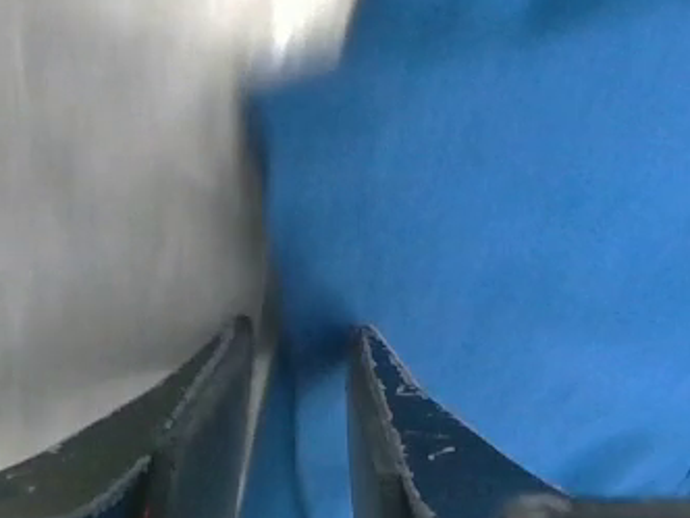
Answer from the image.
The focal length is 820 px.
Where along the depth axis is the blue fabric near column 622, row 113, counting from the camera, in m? roughly 0.179 m
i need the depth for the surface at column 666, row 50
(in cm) roughly 17.7 cm
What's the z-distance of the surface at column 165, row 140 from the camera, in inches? roughly 4.9 in
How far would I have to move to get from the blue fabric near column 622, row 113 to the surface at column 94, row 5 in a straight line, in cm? roughly 11.8 cm
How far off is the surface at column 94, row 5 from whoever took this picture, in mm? roughly 110 mm
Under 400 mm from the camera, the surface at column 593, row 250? yes
